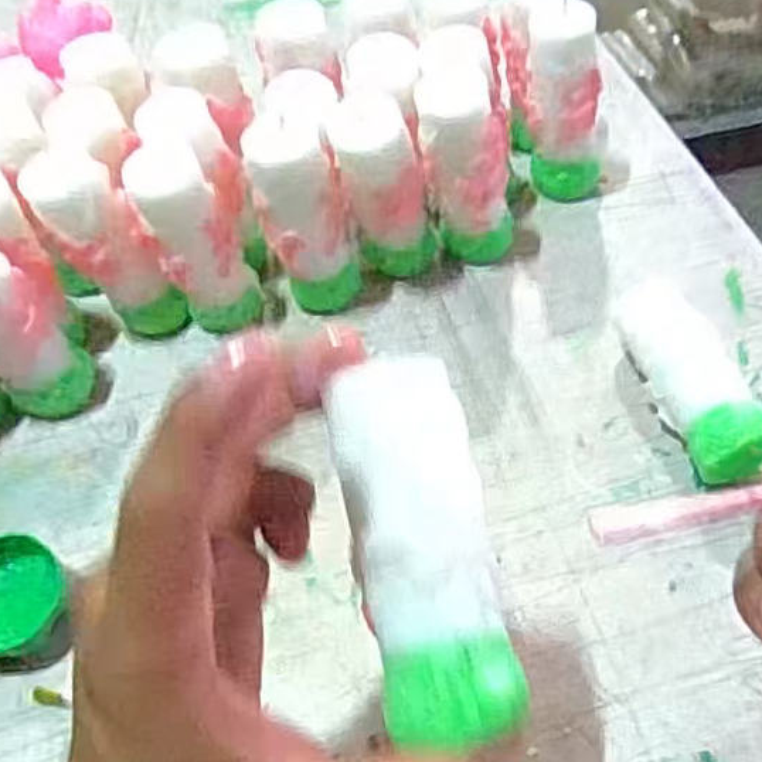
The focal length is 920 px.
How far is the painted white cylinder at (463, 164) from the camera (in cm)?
50.6
